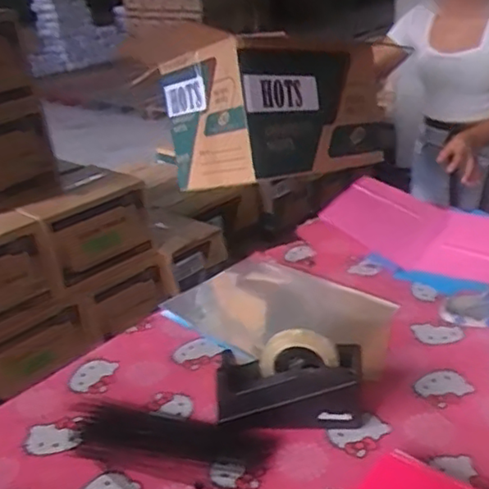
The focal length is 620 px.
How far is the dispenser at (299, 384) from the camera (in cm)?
85.5
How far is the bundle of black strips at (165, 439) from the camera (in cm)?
85.9
